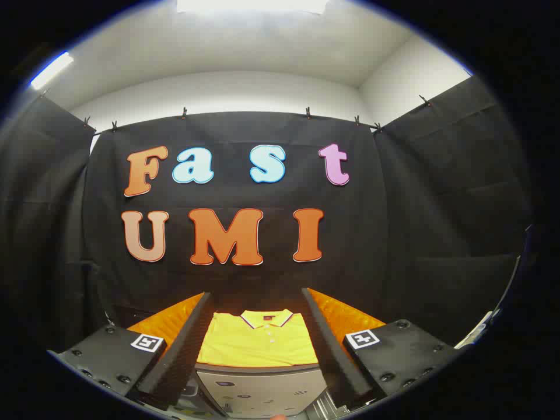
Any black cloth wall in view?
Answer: Yep.
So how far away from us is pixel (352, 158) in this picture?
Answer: Looks like 1.096 m.
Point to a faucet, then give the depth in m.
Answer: I can't find the faucet in this picture.
